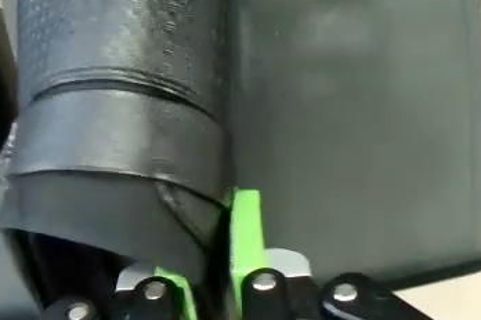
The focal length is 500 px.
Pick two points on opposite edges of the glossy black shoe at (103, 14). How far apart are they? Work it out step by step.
Actual size ≈ 6.5 cm
Opposite edges: (17, 11), (231, 20)
Size in the image = √((231 - 17)² + (20 - 11)²) = 214 px
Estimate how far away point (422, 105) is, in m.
0.209
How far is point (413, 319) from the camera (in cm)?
8.8
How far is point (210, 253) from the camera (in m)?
0.120
